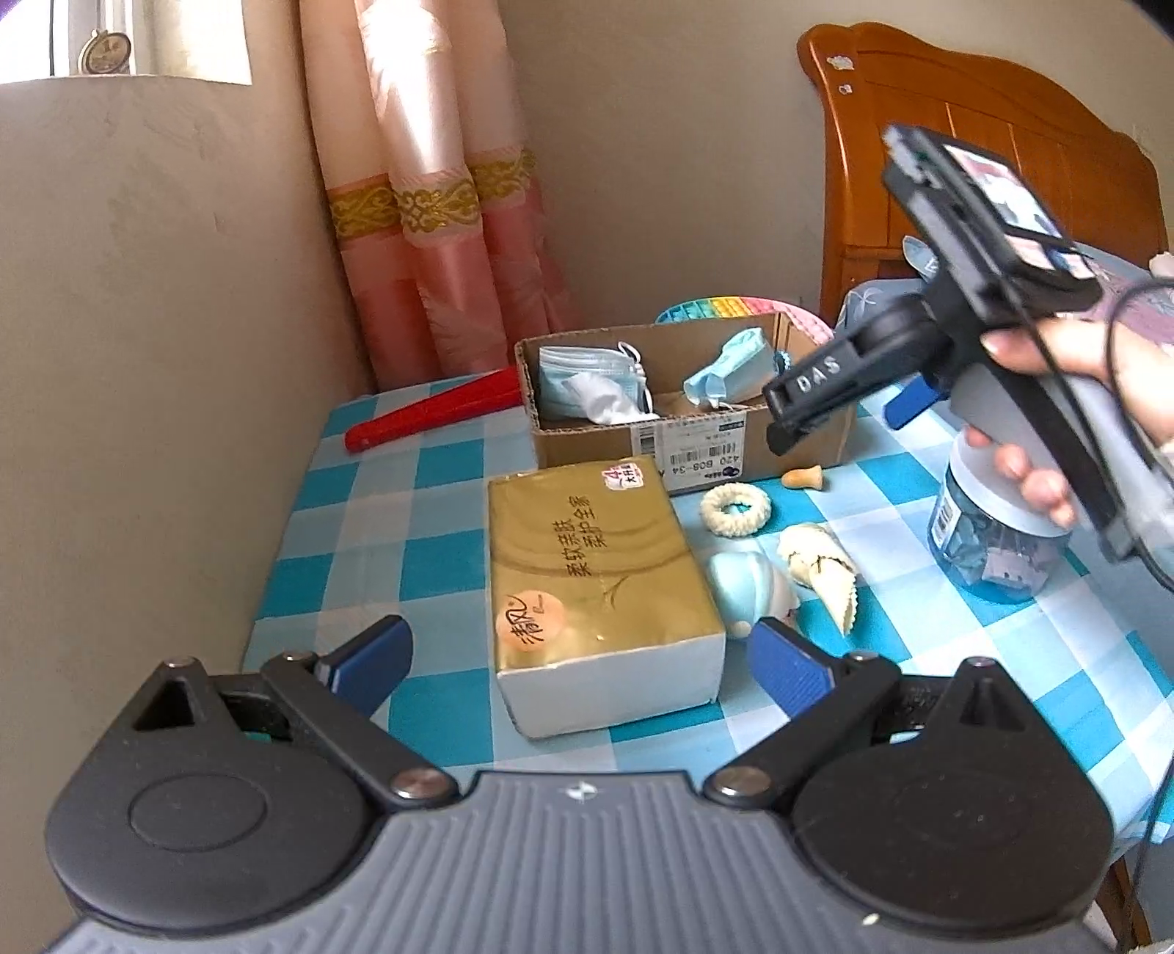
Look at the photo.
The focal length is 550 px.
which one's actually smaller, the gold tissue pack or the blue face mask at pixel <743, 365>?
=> The blue face mask.
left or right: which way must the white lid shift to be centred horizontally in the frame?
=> Left.
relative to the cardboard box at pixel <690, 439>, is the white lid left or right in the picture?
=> Right.
